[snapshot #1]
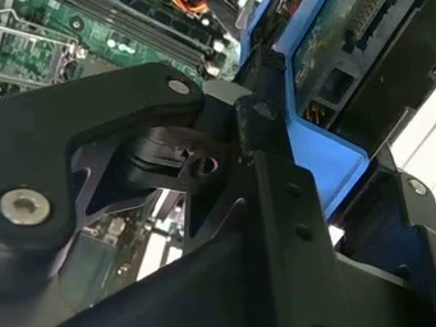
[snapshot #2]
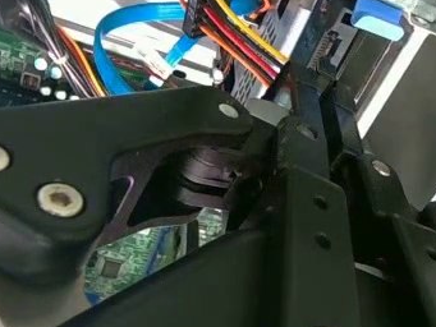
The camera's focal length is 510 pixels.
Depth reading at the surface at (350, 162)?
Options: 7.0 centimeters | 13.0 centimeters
13.0 centimeters
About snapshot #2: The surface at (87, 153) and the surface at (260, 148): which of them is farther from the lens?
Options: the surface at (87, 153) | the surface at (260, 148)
the surface at (260, 148)
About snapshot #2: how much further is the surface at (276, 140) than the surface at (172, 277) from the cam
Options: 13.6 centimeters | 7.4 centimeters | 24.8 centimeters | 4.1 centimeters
4.1 centimeters
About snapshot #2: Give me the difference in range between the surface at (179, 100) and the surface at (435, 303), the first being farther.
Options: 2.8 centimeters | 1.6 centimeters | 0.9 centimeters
2.8 centimeters
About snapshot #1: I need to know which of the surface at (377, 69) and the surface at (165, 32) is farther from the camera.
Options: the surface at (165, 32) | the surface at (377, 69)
the surface at (165, 32)
